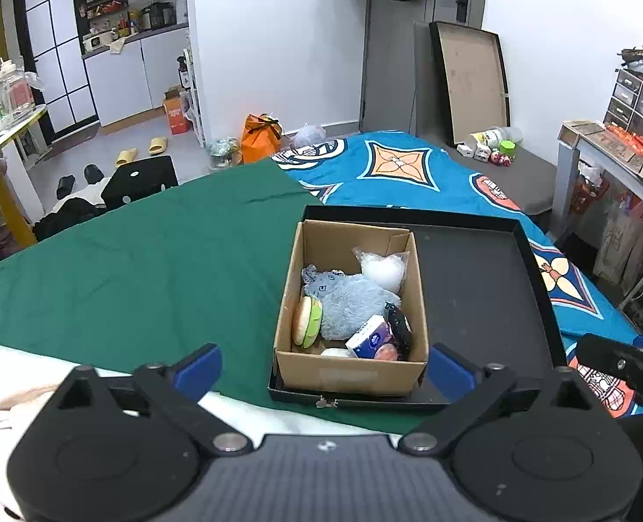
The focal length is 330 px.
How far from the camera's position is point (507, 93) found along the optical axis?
0.924 metres

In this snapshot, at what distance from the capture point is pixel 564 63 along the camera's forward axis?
66.1cm

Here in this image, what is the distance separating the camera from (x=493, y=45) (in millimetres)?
844

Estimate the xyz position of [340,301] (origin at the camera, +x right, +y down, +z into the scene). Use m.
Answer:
(0.022, 0.045, 0.359)

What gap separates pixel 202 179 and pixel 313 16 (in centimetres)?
122.3

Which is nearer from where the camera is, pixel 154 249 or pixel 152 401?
pixel 152 401

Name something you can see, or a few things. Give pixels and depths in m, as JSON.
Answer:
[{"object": "grey-blue plush", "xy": [351, 301], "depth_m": 0.357}, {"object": "white bagged puff", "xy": [384, 268], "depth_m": 0.412}, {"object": "green sheet", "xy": [132, 261], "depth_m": 0.529}, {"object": "flat board", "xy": [473, 79], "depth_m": 0.867}, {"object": "blue tissue pack", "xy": [368, 338], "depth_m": 0.331}, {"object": "burger-shaped toy", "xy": [307, 320], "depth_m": 0.362}]

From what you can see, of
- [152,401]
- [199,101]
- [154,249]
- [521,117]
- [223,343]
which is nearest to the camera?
[152,401]

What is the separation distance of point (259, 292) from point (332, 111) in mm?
1567

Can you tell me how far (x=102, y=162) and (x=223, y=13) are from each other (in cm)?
131.1

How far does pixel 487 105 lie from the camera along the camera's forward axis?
36.19 inches

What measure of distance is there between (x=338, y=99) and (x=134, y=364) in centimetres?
173.6

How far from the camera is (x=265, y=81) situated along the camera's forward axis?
1463mm

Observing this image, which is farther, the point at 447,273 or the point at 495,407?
the point at 447,273

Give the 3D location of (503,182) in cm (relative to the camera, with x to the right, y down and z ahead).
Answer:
(48.0, -21.0, 74.8)

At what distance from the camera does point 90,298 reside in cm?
46.8

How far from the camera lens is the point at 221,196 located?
65.4 cm

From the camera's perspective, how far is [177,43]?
1900 mm
